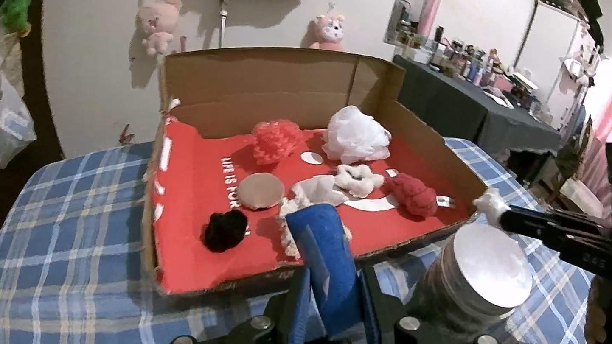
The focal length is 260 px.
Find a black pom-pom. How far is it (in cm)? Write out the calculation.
Pixel: (223, 230)
Endpoints: (221, 212), (229, 249)
Size in the image = √((229 - 221)² + (249 - 212)²) = 38 px
Physical size ≈ 3.4 cm
Distance from the camera = focal length · physical size / size in the image = 260 · 3.4 / 38 = 23.3 cm
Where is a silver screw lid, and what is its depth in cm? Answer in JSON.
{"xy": [486, 275], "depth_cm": 11.2}
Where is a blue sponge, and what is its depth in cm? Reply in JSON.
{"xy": [327, 253], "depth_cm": 12.4}
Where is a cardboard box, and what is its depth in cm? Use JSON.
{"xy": [265, 84], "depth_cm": 33.3}
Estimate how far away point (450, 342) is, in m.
0.072
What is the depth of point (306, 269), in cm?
11.6
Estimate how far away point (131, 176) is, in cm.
27.0
